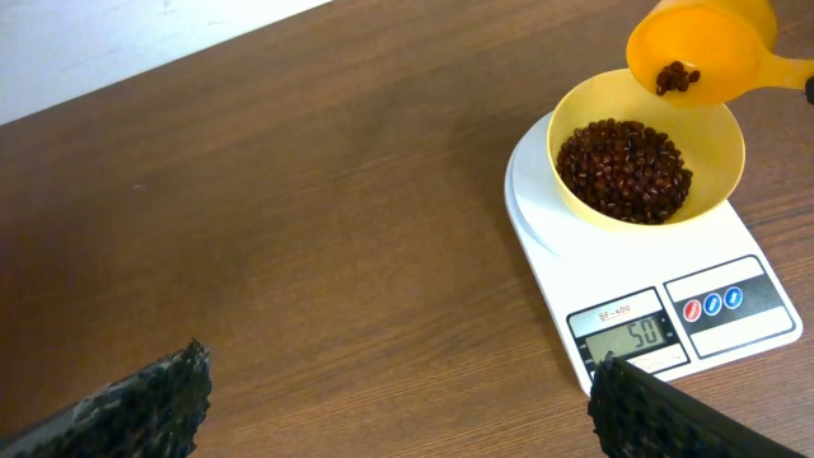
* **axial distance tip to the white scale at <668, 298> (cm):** 17.1
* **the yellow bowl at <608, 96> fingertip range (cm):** 28.8
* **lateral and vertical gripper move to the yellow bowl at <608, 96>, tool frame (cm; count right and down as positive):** 14.9, -2.7
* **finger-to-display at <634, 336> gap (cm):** 25.7
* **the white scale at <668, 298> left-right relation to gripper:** right
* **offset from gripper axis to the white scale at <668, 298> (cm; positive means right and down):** 18.7, 10.1
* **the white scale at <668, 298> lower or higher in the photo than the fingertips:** higher
